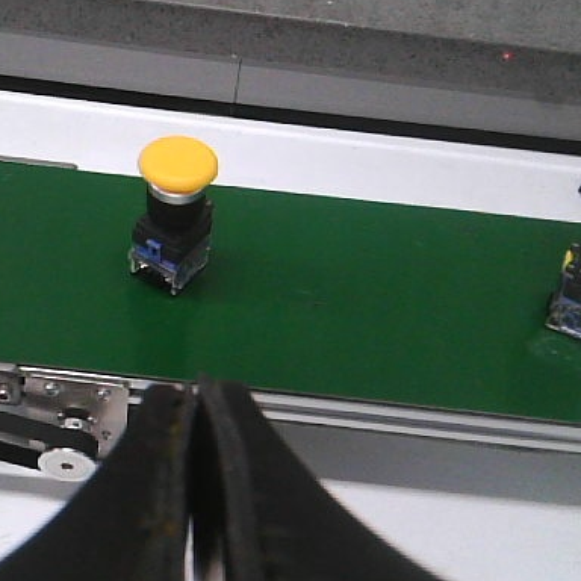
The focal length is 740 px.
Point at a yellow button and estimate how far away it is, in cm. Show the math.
Pixel: (179, 165)
Edge pixels: (139, 165), (217, 165)
Size in pixels = 217 - 139 = 78 px
Actual size ≈ 3.5 cm
Depth = focal length · actual size / size in pixels = 740 · 3.5 / 78 = 33.2 cm
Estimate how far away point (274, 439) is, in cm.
9.8
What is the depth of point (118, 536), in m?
0.073
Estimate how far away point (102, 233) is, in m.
0.410
